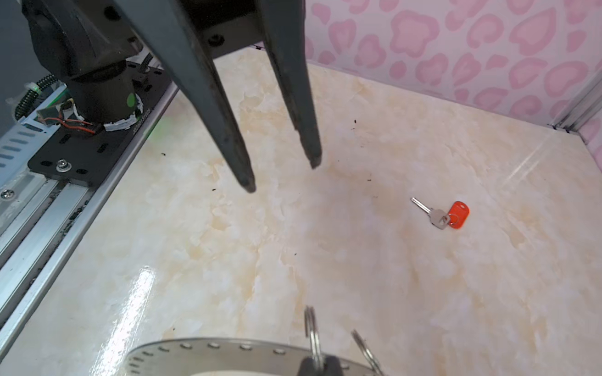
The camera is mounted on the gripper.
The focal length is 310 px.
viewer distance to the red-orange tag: 389 millimeters
